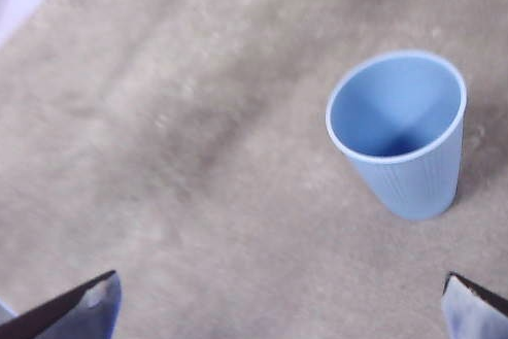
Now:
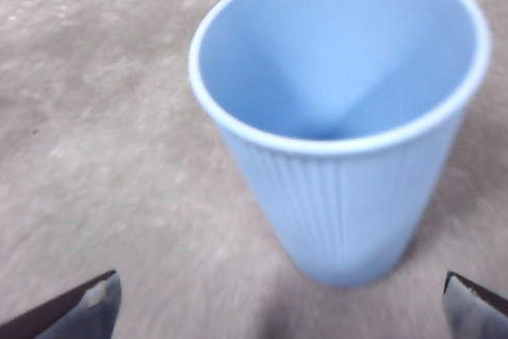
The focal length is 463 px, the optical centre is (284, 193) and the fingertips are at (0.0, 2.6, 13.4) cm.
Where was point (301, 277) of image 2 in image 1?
[390, 215]
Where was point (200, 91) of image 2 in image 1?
[331, 133]
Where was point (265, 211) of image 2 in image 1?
[365, 182]
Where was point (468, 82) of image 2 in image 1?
[458, 116]
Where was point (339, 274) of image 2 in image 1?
[411, 214]
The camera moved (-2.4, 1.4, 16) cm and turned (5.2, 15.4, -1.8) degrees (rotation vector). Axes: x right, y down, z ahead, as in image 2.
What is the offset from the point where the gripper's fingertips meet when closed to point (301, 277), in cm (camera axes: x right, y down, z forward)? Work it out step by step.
Match in image 1: (390, 215)
Lens distortion: small
Corrected for the turn = (390, 215) rotated by (-5.2, -15.4, 1.8) degrees = (263, 258)
Parallax in x = 263 - 301 = -38 px
Pixels from centre = 263 - 284 = -21 px
Depth = (focal length * move right - pixels from centre * move ahead) / parallax = (463 * (-2.4) - (-21) * 16) / (-38) = (-1111.2 - (-336)) / (-38) = -775.2 / (-38) = 20.4 cm
Right of the camera = (x - centre x) * depth / focal length = (301 - 284) * 20.4 / 463 = 0.7 cm
Down from the camera = (y - centre y) * depth / focal length = (277 - 193) * 20.4 / 463 = 3.7 cm
From the fingertips = (right, down, depth) - fingertips = (0.7, 3.7, 20.4) - (0.0, 2.6, 13.4) = (0.7, 1.1, 7.0) cm
Between the fingers? no
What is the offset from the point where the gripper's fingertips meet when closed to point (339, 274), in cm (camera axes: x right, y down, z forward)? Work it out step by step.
Match in image 1: (411, 214)
Lens distortion: small
Corrected for the turn = (411, 214) rotated by (-5.2, -15.4, 1.8) degrees = (283, 257)
Parallax in x = 283 - 339 = -56 px
Pixels from centre = 283 - 284 = -1 px
Depth = (focal length * move right - pixels from centre * move ahead) / parallax = (463 * (-2.4) - (-1) * 16) / (-56) = (-1111.2 - (-16)) / (-56) = -1095.2 / (-56) = 19.6 cm
Right of the camera = (x - centre x) * depth / focal length = (339 - 284) * 19.6 / 463 = 2.3 cm
Down from the camera = (y - centre y) * depth / focal length = (274 - 193) * 19.6 / 463 = 3.4 cm
From the fingertips = (right, down, depth) - fingertips = (2.3, 3.4, 19.6) - (0.0, 2.6, 13.4) = (2.3, 0.8, 6.2) cm
Between the fingers? no
